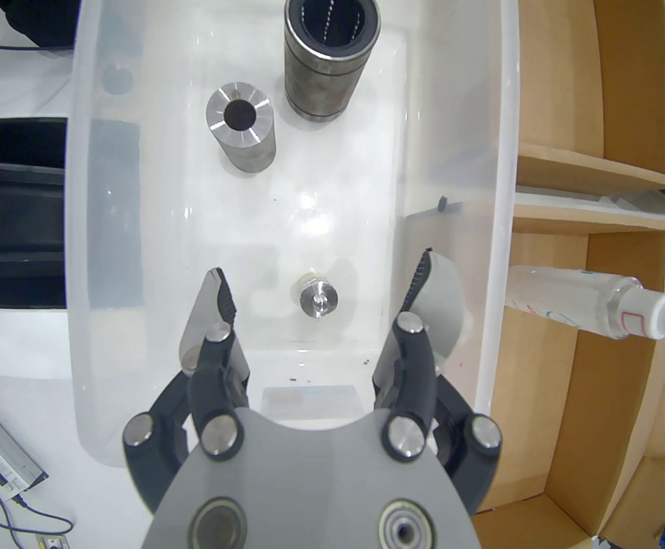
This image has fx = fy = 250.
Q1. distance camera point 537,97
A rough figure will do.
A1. 8in

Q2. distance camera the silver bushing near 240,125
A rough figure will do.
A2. 6in

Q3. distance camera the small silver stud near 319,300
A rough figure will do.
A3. 6in

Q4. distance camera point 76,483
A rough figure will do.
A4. 15in

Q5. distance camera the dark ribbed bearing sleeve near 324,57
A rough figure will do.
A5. 5in

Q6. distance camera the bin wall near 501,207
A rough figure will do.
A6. 5in

